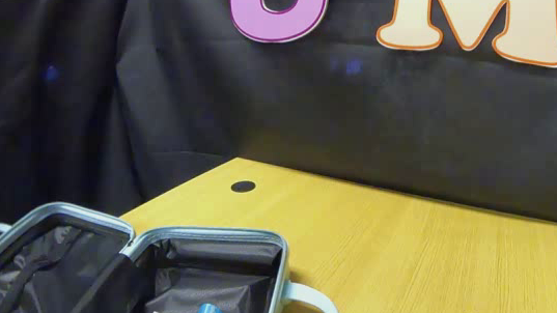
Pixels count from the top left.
Q: How far does the camera sit from the spot at pixel (x=465, y=193), in centimetres? Reply in plain English.
A: Somewhere near 58.6 cm.
Q: The spot at pixel (x=360, y=286) vs the spot at pixel (x=363, y=183): is the first one nearer the camera?
A: yes
Q: From the camera's point of view, is the spot at pixel (x=398, y=174) or the spot at pixel (x=491, y=300) farther away? Reply in plain English.
A: My answer is the spot at pixel (x=398, y=174).
Q: What's the range from the camera to the spot at pixel (x=354, y=97), in centimetres? Reply in plain English.
A: Estimated at 65.1 cm.
Q: What depth does the camera see the spot at pixel (x=466, y=25) at, in centimetres? Reply in plain English.
A: The depth is 49.6 cm.
